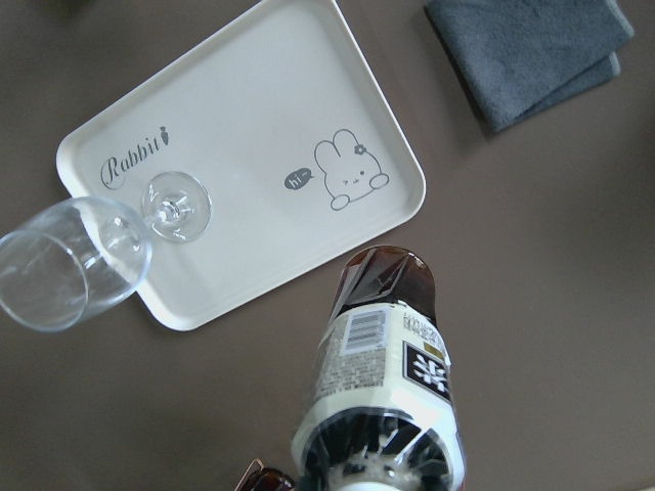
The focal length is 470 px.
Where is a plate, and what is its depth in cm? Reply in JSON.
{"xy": [257, 123], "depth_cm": 43.1}
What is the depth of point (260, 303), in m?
0.486
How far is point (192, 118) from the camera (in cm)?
43.7
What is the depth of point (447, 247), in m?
0.445
